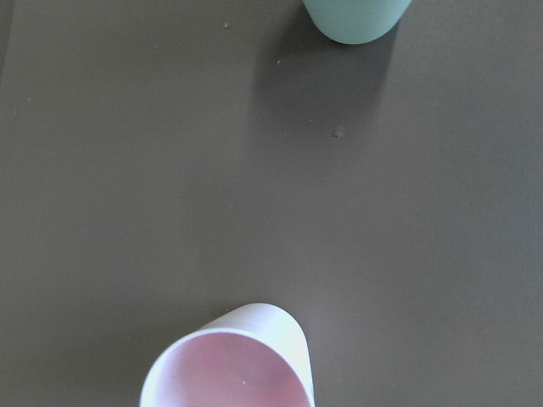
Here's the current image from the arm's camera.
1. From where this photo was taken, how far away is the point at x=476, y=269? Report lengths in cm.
22.6
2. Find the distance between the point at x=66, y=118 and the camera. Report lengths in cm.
26.9
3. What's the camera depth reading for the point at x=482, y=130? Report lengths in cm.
22.6
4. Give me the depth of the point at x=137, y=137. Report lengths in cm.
26.0
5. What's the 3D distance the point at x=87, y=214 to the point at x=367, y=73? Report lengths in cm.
20.4
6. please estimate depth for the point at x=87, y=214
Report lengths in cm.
26.6
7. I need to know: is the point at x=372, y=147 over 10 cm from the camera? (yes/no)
Yes
